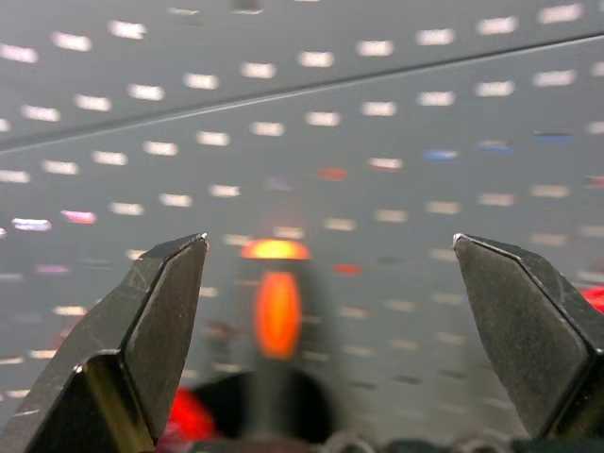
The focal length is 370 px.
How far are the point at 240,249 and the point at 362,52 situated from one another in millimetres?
105

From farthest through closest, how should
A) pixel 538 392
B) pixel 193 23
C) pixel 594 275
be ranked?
pixel 594 275 > pixel 193 23 > pixel 538 392

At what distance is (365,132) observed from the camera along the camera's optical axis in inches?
6.50

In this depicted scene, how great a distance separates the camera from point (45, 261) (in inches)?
7.45

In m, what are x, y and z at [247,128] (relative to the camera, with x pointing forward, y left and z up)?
(0.165, 0.023, 0.044)

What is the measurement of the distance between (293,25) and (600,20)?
0.124 meters

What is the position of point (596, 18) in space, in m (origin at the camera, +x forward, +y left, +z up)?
(0.148, -0.119, 0.084)

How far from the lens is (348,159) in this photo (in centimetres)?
16.9

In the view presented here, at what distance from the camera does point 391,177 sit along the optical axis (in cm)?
17.1

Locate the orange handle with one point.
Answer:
[273, 311]

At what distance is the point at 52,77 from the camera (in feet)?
0.527

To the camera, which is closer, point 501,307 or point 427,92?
point 501,307

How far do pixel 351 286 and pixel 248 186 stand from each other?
7.2 cm

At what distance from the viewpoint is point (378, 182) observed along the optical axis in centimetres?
17.2

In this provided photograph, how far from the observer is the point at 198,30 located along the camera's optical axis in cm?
15.4

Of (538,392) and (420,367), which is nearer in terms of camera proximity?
(538,392)

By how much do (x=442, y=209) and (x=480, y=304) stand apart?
0.287 feet

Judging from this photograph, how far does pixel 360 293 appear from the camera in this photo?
192mm
